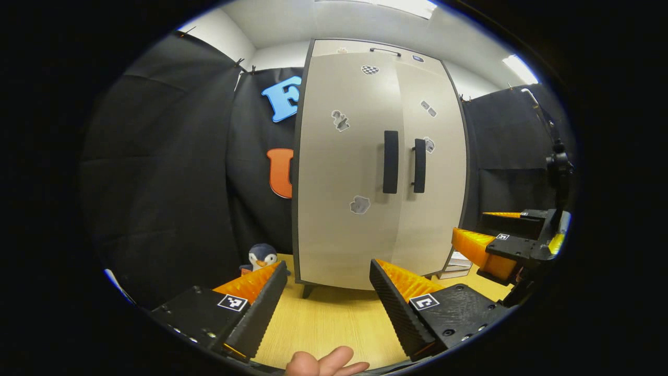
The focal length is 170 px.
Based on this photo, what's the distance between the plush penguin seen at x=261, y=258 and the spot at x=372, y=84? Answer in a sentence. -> The estimated distance from the spot at x=372, y=84 to the plush penguin seen at x=261, y=258 is 660 millimetres.
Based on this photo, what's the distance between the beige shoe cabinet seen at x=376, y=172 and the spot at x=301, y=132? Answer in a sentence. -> The estimated distance from the spot at x=301, y=132 to the beige shoe cabinet seen at x=376, y=172 is 202 millimetres.
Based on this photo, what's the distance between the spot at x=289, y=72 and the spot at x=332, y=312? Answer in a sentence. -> The estimated distance from the spot at x=332, y=312 to the spot at x=289, y=72 is 1432 millimetres.
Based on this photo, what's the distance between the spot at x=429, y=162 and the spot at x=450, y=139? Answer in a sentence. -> The estimated distance from the spot at x=450, y=139 to the spot at x=429, y=162 is 112 millimetres.
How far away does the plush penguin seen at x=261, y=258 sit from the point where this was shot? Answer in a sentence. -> The plush penguin seen at x=261, y=258 has a depth from the camera of 483 millimetres.
